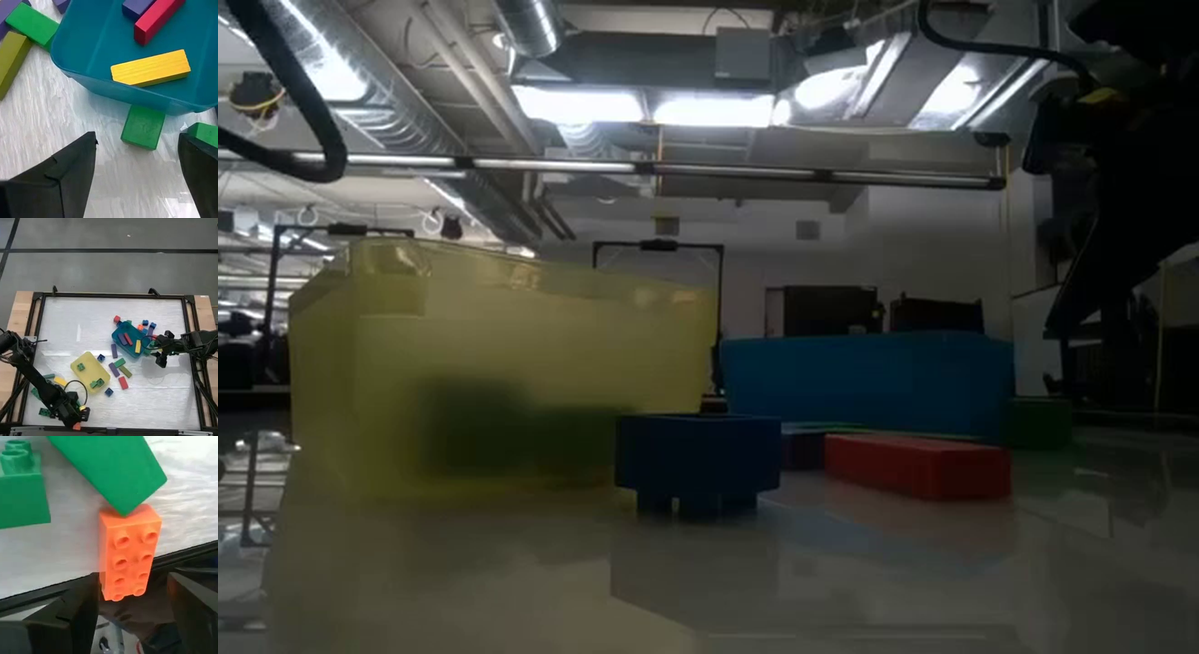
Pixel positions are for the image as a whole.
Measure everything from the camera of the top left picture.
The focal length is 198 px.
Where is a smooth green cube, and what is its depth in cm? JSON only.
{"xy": [144, 126], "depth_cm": 16.6}
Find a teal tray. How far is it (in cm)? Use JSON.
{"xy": [101, 49], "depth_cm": 21.3}
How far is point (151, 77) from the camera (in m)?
0.19
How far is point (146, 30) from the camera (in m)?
0.19
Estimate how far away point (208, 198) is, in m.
0.08
